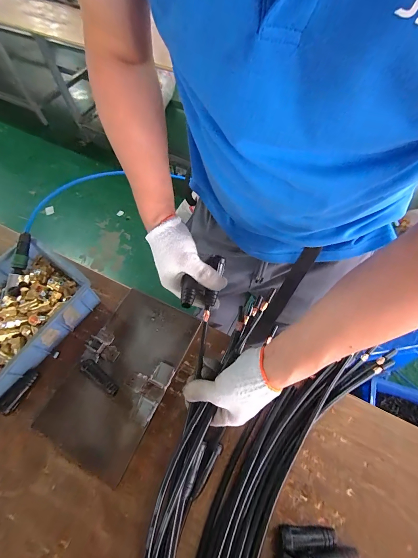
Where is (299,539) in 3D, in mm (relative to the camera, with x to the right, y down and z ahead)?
(124, 359, 379)

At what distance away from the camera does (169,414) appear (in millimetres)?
476

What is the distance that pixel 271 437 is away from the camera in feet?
1.435

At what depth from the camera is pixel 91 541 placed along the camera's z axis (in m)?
0.406

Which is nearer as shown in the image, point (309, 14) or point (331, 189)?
point (309, 14)

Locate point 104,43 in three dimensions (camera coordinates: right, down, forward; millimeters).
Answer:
(-125, -283, 330)

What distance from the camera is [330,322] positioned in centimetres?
32.3

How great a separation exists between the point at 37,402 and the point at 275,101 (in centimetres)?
58.6

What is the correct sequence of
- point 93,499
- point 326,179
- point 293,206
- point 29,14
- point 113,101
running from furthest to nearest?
point 29,14 > point 93,499 > point 113,101 > point 293,206 > point 326,179

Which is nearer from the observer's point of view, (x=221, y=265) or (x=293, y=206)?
(x=293, y=206)

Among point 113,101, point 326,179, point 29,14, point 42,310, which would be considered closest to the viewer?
point 326,179

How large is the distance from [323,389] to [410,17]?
0.465 m

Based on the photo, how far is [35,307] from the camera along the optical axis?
0.504m

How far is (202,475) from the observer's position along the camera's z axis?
0.419 m

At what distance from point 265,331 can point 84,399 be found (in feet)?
1.175

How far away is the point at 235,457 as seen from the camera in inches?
17.43

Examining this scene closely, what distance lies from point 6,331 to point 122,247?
117.7cm

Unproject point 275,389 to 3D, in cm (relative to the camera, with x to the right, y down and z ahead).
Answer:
(8.1, 13.5, 33.8)

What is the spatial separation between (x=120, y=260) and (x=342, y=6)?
1.534m

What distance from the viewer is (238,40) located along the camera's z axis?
0.619 ft

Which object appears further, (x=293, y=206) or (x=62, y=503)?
(x=62, y=503)

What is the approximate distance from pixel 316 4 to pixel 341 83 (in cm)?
4.6

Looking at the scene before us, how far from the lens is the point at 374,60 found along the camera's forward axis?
6.51 inches
